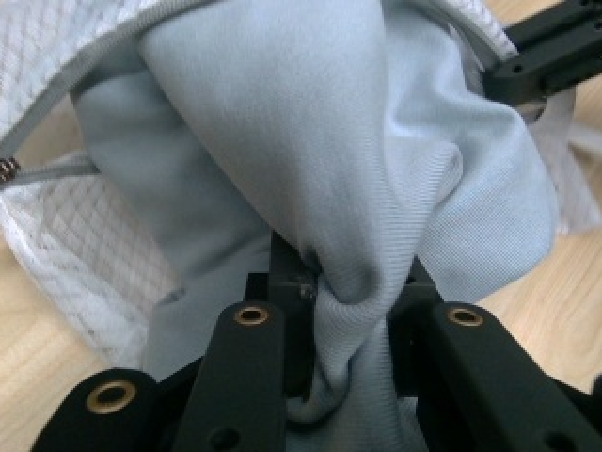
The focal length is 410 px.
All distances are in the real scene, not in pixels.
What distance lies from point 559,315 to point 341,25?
17.4cm

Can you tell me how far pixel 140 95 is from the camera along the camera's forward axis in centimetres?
12.7

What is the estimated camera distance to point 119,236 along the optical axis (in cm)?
15.6

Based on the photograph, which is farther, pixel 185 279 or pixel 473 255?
pixel 185 279

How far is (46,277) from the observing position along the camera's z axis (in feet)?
0.434

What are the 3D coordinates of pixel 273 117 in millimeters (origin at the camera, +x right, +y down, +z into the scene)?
(-6, -22, 83)

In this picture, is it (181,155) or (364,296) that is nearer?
(364,296)

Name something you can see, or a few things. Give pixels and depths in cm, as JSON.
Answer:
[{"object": "grey garment", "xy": [322, 121], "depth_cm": 8.0}, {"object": "bag", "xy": [59, 234], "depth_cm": 14.4}]

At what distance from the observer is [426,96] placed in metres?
0.107

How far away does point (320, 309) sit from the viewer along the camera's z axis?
0.080 metres

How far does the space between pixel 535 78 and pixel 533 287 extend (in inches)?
3.79

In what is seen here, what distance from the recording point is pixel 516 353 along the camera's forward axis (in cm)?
6.2

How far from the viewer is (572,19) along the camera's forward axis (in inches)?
6.05

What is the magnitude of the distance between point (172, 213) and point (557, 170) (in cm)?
20.5

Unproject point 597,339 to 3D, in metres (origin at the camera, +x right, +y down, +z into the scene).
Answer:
(0.136, 0.052, 0.187)

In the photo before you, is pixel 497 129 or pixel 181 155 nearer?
pixel 497 129

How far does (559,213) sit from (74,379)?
0.236m

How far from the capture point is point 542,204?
0.113 m
